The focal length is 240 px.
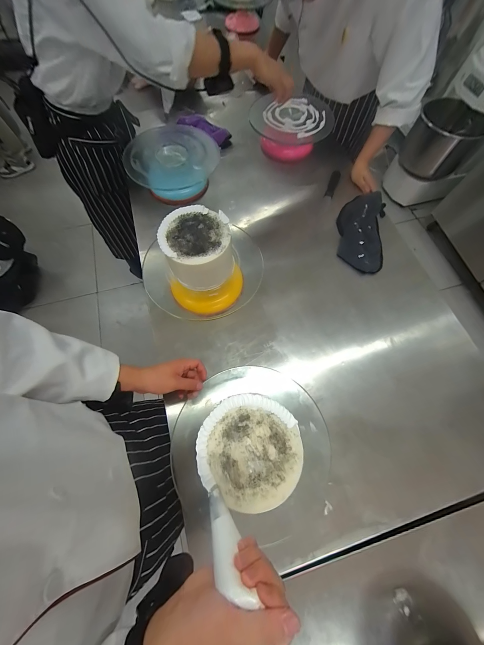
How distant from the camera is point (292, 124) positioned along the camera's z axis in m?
0.77

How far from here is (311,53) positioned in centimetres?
73.8

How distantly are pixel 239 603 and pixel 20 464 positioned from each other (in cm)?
24.4

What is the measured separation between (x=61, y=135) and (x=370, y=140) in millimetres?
949

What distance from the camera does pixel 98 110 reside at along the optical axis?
2.243ft

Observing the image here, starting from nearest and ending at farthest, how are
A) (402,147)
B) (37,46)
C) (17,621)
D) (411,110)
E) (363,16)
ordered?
1. (17,621)
2. (37,46)
3. (363,16)
4. (411,110)
5. (402,147)

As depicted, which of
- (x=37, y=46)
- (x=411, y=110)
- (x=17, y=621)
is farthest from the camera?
(x=411, y=110)

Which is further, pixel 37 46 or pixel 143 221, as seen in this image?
pixel 143 221

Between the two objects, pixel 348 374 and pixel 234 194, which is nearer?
pixel 348 374

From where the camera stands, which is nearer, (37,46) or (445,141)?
(37,46)

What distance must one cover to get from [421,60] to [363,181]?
28.6 cm

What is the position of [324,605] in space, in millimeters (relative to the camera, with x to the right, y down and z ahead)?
(149, 512, 426)

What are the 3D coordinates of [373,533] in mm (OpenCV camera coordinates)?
(258, 414, 461)

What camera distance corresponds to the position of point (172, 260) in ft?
1.55

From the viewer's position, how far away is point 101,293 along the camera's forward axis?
1.48 metres

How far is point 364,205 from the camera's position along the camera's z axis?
72.4cm

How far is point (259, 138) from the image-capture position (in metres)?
0.86

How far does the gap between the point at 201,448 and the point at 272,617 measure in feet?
0.58

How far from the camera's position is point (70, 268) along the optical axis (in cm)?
154.9

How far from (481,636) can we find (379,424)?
13.82 inches

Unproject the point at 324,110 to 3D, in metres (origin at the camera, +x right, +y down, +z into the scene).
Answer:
(0.276, -0.713, 0.792)

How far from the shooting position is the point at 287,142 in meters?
0.78

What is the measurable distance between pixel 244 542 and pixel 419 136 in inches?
88.95
